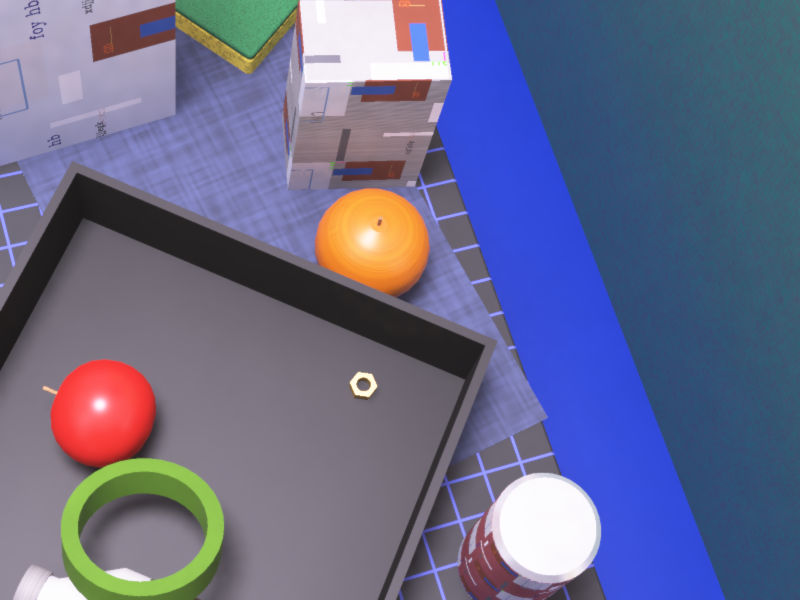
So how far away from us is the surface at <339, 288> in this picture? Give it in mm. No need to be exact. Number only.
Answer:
955
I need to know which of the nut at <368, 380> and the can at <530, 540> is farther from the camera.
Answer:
nut
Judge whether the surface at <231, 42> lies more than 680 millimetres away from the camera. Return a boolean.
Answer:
True
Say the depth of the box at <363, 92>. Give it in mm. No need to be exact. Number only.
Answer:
924
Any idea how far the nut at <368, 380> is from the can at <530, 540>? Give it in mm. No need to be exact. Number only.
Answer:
191
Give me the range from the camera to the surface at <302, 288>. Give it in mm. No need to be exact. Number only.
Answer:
979
